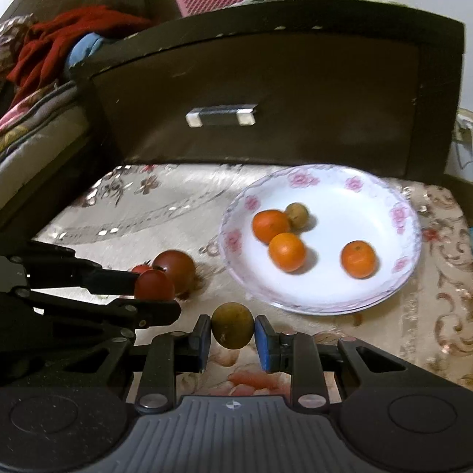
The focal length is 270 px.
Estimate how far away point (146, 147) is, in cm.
40.1
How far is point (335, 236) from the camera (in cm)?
24.3
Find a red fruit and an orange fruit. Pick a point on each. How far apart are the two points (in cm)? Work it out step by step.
Red fruit: at (153, 284), depth ≈ 17.6 cm
Orange fruit: at (287, 250), depth ≈ 21.5 cm
Gap in the image plane ≈ 10.0 cm
Depth gap = 21.5 − 17.6 = 3.9 cm
Total distance = √(gap in the image plane² + depth gap²) = √(10.0² + 3.9²) = 10.7 cm
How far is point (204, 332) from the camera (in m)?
0.11
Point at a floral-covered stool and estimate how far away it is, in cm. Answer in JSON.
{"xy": [139, 212], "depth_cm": 35.2}
